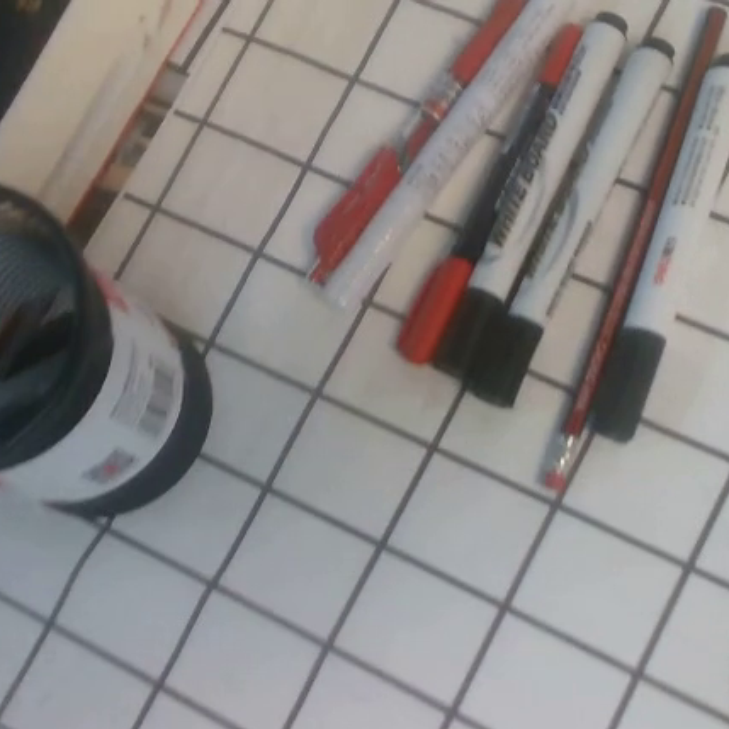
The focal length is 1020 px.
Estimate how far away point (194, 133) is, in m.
0.41
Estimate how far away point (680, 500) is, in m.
0.34
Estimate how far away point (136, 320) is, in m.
0.33
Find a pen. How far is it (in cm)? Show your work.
Pixel: (510, 340)
Edges: (484, 398), (653, 40)
Span in pixels = sqrt((653 - 484)^2 + (398 - 40)^2) = 396 px
Actual span ≈ 14.3 cm
Depth = focal length * actual span / span in pixels = 1020 * 14.3 / 396 = 36.8 cm
